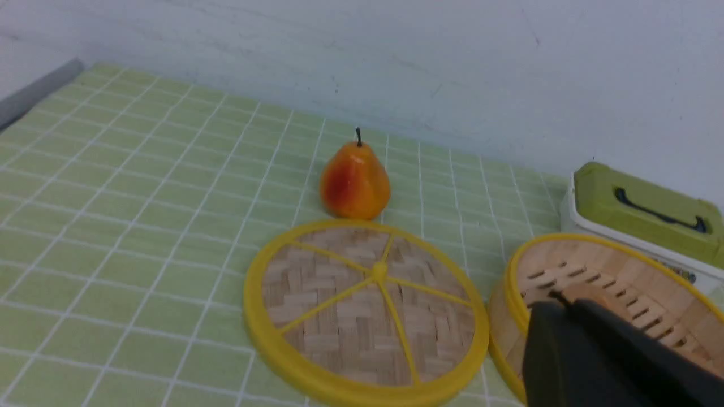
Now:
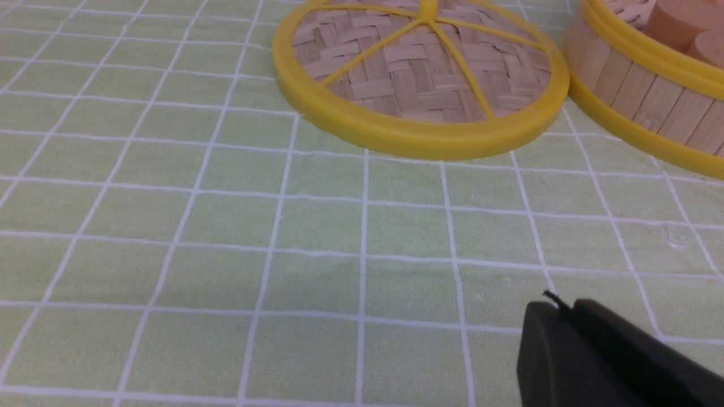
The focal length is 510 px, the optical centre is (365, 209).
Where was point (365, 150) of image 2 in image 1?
[306, 399]
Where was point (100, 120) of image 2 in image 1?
[81, 345]
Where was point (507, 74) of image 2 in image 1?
[436, 337]
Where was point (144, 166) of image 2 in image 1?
[111, 403]
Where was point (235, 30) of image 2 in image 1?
[216, 250]
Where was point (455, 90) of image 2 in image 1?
[390, 351]
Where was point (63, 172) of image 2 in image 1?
[39, 402]
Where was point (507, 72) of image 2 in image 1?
[436, 334]
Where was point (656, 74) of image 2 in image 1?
hidden
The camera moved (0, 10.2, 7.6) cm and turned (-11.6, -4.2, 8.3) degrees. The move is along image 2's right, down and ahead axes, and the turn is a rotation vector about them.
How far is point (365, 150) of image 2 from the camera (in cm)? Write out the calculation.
Same point in image 1: (306, 399)
Lens distortion: small
With the camera's turn undone = (306, 399) rotated by (11.6, 4.2, -8.3) degrees = (365, 291)
Disparity in y = 291 - 150 = 141 px
Pixels from centre = 291 - 209 = 82 px
Depth = (focal length * move down - pixels from centre * move ahead) / disparity = (510 * 10.2 - 82 * 7.6) / 141 = (5202 - 623.2) / 141 = 4578.8 / 141 = 32.5 cm
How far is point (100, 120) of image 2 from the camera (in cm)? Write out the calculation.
Same point in image 1: (81, 345)
Lens distortion: small
With the camera's turn undone = (81, 345) rotated by (11.6, 4.2, -8.3) degrees = (151, 270)
Disparity in y = 270 - 120 = 150 px
Pixels from centre = 270 - 209 = 61 px
Depth = (focal length * move down - pixels from centre * move ahead) / disparity = (510 * 10.2 - 61 * 7.6) / 150 = (5202 - 463.6) / 150 = 4738.4 / 150 = 31.6 cm
